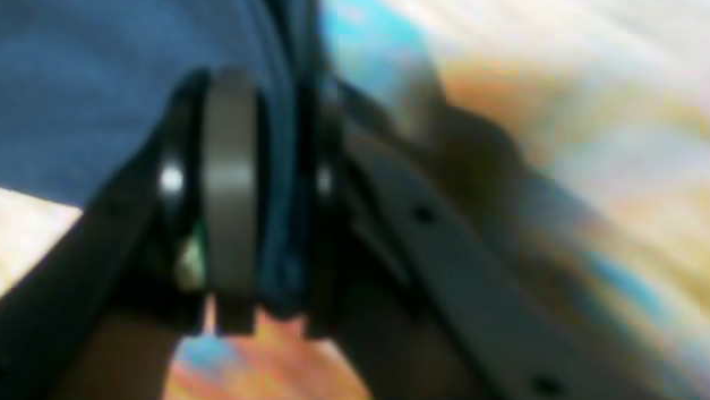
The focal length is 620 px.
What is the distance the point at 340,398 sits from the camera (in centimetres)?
13.3

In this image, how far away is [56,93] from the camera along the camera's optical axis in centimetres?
14.2

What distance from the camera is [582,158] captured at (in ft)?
0.34

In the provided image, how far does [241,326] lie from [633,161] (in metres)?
0.07

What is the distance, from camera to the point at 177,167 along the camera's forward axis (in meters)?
0.09

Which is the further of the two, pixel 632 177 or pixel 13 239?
pixel 13 239

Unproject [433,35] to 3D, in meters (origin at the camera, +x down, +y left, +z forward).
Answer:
(-0.029, -0.013, 0.110)

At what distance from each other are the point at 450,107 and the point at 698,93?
0.118 ft

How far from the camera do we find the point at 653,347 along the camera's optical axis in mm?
107

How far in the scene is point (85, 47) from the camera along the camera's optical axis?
0.13 meters

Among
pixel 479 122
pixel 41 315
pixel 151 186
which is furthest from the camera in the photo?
pixel 479 122

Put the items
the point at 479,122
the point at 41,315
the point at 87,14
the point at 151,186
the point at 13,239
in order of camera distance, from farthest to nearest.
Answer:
the point at 13,239
the point at 87,14
the point at 479,122
the point at 151,186
the point at 41,315

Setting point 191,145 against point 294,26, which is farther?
point 294,26

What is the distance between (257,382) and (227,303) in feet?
0.18

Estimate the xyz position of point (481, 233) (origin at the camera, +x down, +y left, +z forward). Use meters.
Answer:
(0.006, -0.022, 0.114)

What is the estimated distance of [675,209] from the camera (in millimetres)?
101

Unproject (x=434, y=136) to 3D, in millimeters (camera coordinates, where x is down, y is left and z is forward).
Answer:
(-12, -14, 113)

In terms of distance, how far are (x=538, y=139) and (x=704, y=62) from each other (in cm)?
2.5

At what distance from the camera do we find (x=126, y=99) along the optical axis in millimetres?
133

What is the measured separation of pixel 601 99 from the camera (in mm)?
102

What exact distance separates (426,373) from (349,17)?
0.07 metres

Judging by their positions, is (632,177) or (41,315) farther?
(632,177)
